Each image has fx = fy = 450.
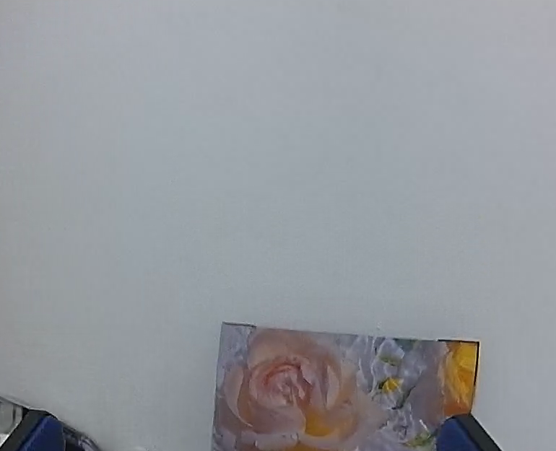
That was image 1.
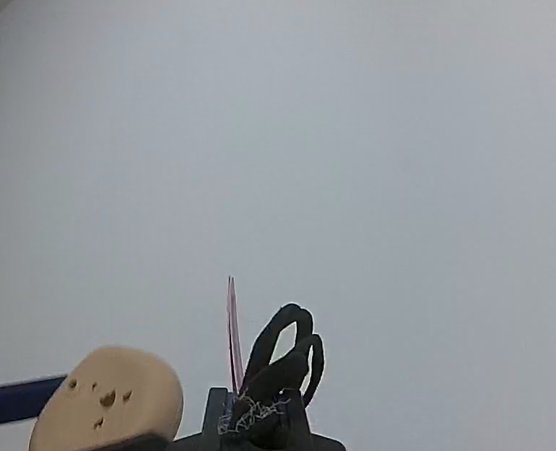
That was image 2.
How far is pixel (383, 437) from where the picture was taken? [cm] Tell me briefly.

43.3 cm or so.

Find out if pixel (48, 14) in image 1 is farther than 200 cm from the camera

no

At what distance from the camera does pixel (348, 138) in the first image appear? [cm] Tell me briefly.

I'd estimate 47.4 cm.

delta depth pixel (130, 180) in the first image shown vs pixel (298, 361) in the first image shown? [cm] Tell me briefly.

11.9 cm, approximately.

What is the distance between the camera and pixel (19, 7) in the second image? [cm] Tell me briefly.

140.1 cm or so.

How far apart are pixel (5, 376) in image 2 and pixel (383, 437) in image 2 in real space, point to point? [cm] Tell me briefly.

Somewhere around 81.1 cm.

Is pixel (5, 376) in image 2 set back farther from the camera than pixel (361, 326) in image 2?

yes

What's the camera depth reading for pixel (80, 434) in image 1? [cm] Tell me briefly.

It's 58.6 cm away.

